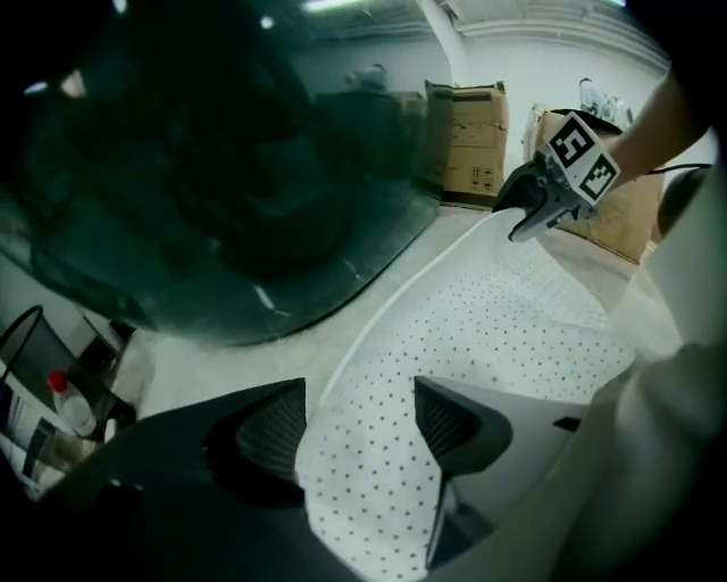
Say which is nearer to the lens: the point at [370, 251] or the point at [328, 213]. Answer in a sentence. The closer one is the point at [328, 213].
Taking depth into account, what's the distance between the point at [257, 315] and the point at [339, 352]? (Unit: mm) Tell me briefly. roughly 122 millimetres
Looking at this photo, is the point at [362, 316] or the point at [376, 272] farther from where the picture was taken? Answer in a sentence. The point at [376, 272] lies farther out.
Along the viewing direction, how far away is the point at [320, 335]? (Unit: mm) Answer in a sentence. I'd say 251 millimetres.
What's the as-the-crow-flies distance from the point at [328, 213] to the point at [362, 316]? (Unit: mm) Tell me briefly. Estimated: 161 millimetres.
Is the point at [257, 315] less than 400 millimetres away from where the picture was taken? (Y/N) Y
Where along the depth axis is the point at [339, 352], counting from the camera? (Unit: mm) Tell me briefly. About 226 millimetres from the camera.
What's the as-the-crow-flies distance from the point at [376, 272] to the point at [320, 335]? (Unit: mm) Tell me briefly. approx 157 millimetres
